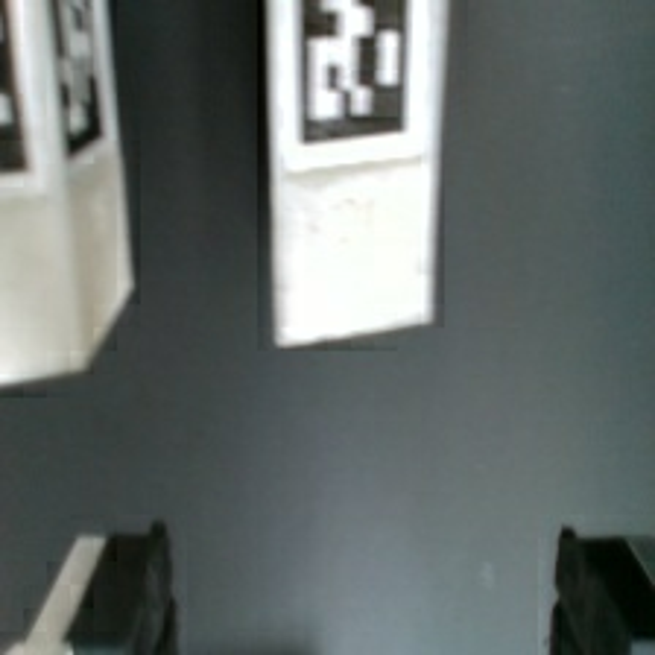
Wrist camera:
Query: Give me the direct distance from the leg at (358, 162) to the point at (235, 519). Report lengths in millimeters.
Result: 73 mm
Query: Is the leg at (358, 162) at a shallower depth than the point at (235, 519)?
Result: Yes
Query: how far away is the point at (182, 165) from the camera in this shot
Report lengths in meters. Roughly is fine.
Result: 0.11 m
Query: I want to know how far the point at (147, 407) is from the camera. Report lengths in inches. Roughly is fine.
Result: 5 in
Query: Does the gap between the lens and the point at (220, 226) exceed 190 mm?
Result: No
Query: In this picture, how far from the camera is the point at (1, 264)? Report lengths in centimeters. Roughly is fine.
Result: 8 cm
